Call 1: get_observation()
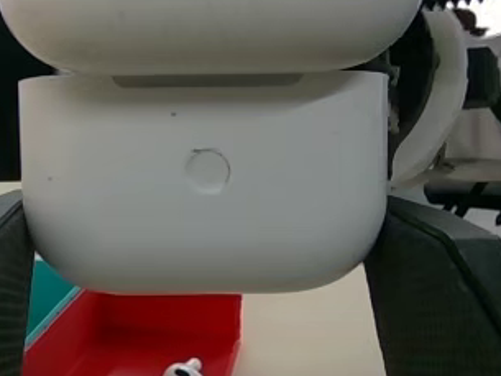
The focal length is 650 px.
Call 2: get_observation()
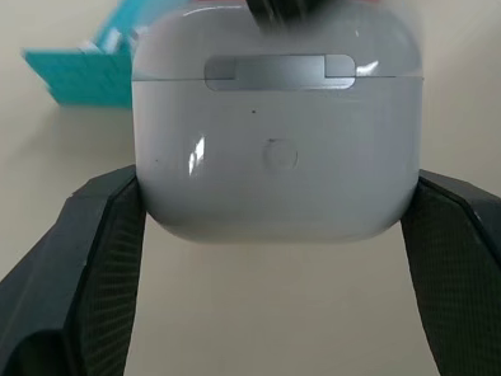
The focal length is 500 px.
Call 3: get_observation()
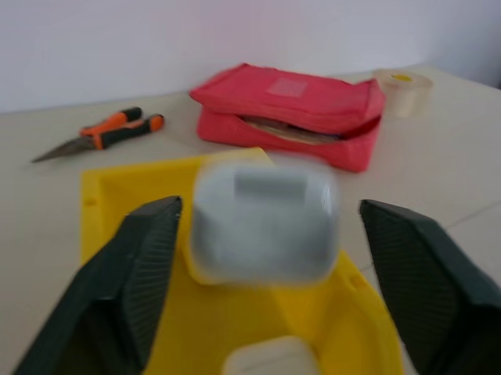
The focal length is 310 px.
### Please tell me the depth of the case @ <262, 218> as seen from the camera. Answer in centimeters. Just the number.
9.3

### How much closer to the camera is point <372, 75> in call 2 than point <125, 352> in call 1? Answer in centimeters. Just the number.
26.4

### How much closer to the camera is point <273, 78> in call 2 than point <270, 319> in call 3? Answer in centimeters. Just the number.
13.8

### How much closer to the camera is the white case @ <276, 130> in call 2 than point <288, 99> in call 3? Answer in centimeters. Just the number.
31.6

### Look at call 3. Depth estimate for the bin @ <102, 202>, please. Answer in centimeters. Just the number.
20.2

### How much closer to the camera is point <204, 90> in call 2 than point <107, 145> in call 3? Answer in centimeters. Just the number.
30.7

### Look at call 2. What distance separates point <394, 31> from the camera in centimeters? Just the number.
8.4

